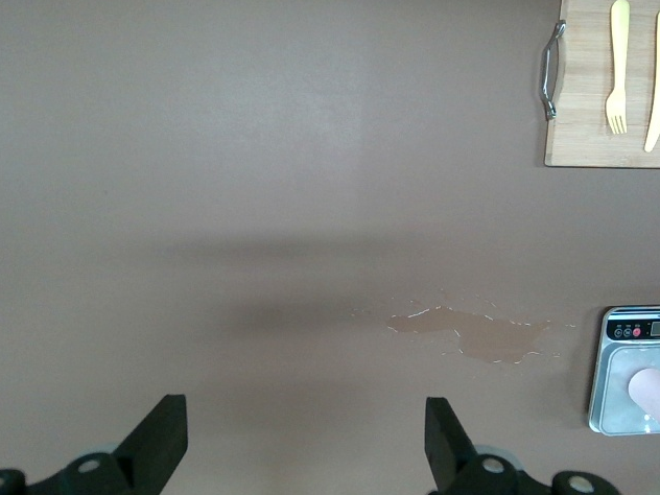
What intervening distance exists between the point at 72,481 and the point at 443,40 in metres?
0.551

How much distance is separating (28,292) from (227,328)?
0.837 ft

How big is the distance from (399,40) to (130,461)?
517mm

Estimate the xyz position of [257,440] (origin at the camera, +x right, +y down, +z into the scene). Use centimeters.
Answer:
(-10.6, 28.2, 58.7)

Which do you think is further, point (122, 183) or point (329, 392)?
point (329, 392)

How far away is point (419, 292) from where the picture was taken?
22.21 inches

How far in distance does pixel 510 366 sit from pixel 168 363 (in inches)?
19.47

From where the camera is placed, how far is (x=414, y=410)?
600mm

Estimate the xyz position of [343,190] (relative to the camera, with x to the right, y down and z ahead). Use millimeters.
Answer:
(17, -74, 528)

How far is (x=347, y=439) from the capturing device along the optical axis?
1.967 feet

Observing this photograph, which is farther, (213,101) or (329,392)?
(329,392)

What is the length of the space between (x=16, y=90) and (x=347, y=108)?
0.388m

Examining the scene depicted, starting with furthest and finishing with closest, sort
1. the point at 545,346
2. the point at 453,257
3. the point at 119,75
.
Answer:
the point at 545,346 > the point at 453,257 > the point at 119,75

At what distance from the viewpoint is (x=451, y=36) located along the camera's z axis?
501 millimetres

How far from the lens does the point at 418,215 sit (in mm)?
543

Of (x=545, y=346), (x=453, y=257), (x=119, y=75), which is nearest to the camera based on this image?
(x=119, y=75)

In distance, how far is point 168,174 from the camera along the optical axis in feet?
1.658

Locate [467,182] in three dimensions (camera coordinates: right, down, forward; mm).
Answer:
(183, -87, 539)

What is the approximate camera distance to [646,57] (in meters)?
0.519

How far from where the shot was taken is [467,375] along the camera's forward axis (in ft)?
1.957

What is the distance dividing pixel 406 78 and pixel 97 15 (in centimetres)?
36.8

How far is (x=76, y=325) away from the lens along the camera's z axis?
1.745 ft

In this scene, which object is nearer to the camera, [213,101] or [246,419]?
[213,101]
